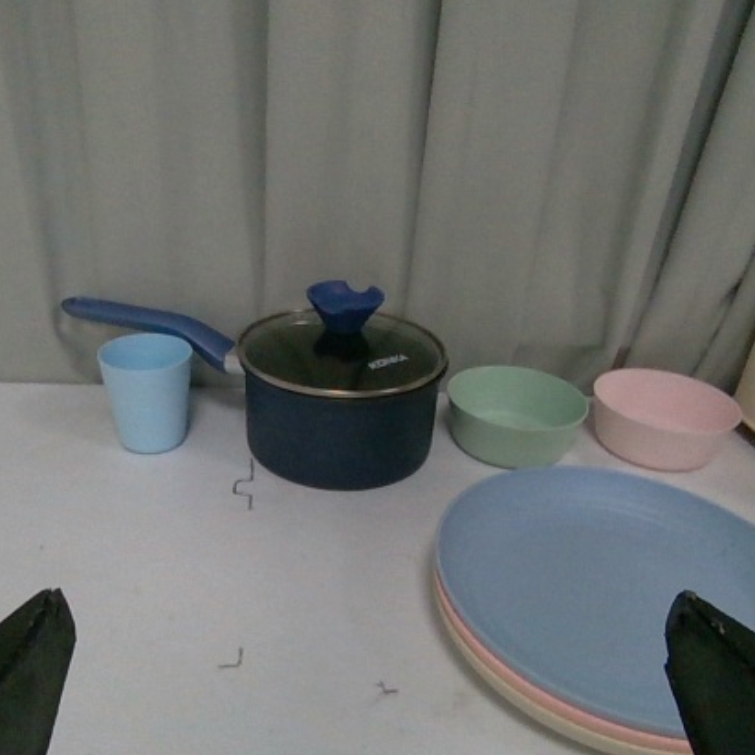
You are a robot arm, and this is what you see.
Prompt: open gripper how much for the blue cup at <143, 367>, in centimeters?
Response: ~6.3 cm.

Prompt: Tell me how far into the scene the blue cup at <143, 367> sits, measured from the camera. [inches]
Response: ~24.9 in.

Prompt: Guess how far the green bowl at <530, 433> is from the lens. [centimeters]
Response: ~58.6 cm.

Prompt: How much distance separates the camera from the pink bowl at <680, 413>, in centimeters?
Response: ~66.6 cm.

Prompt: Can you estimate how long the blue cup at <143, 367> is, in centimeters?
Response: ~10.2 cm.

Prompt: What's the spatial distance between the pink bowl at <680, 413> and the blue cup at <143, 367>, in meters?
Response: ~0.487 m.

